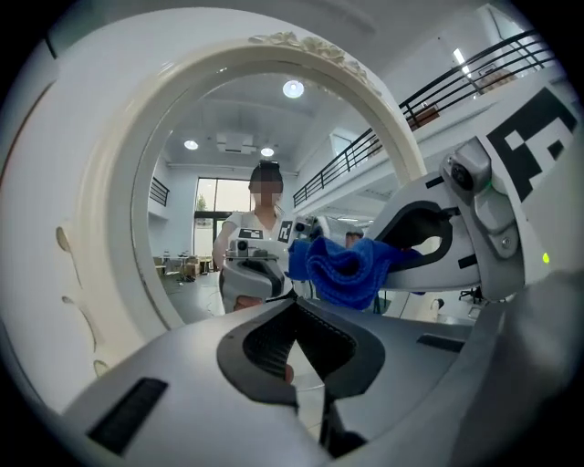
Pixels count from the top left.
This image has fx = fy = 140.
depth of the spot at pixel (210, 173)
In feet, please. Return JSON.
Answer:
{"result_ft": 18.5}
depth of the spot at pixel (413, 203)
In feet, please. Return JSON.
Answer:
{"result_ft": 0.3}
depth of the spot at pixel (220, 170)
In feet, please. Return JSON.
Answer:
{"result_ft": 19.2}
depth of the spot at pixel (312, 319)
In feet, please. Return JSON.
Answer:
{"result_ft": 0.3}
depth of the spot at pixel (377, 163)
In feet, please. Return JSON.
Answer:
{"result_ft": 7.7}
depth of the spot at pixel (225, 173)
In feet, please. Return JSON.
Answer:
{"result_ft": 19.6}
